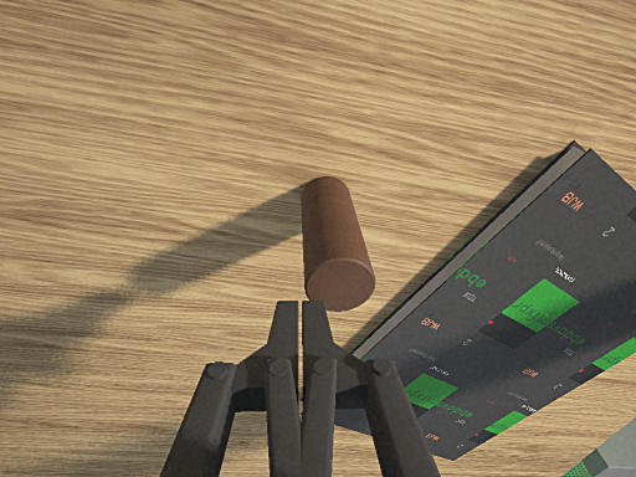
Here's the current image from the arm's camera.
Between the cylinder seen at (334, 247) and the book seen at (517, 308), what's closest to the camera?
=> the cylinder
Camera-to-point (352, 137) range in inches?
=> approximately 6.0in
what depth is point (559, 188) at
In inches, please.
=> approximately 6.2in
What's the length of the vector from the book seen at (517, 308) to point (344, 108) in inches?
=> approximately 5.9in
How far does point (344, 59) lie from the point of view of this shot in inches?
=> approximately 5.3in
For point (619, 70) and point (481, 473), which is farther from the camera?
=> point (481, 473)
In this picture, how far from the camera is point (344, 108) in inches?
=> approximately 5.7in
What's the distance from my viewpoint to point (422, 177) in inches?
=> approximately 6.5in
